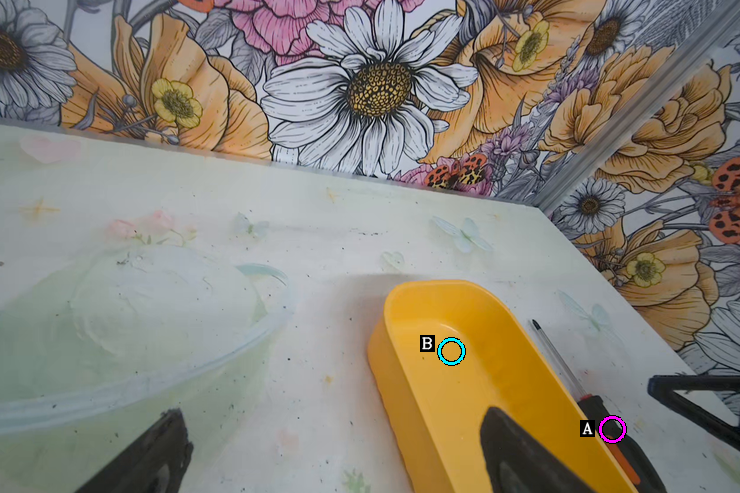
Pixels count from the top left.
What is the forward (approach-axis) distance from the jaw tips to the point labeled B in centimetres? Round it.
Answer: About 19 cm, forward only.
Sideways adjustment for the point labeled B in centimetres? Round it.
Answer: Around 13 cm to the right.
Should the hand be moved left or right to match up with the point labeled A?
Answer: The answer is right.
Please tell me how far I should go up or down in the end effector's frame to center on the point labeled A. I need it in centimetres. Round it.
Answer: That's 22 cm down, gripper frame.
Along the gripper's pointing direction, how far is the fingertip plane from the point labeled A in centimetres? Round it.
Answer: Roughly 15 cm.
